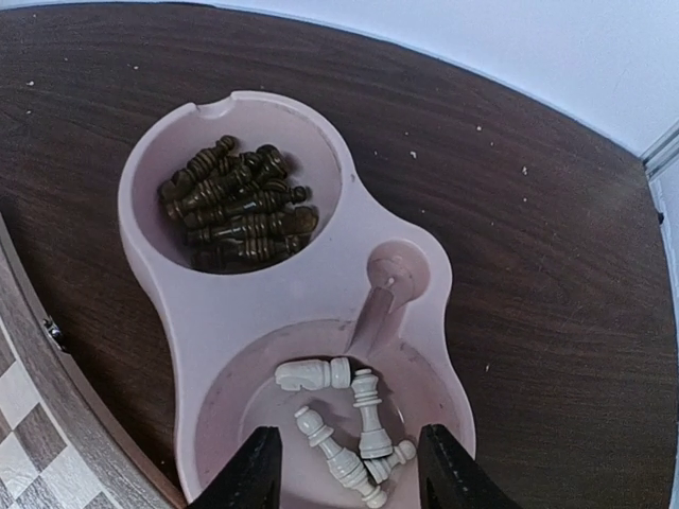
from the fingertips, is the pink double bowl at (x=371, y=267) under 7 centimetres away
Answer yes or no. No
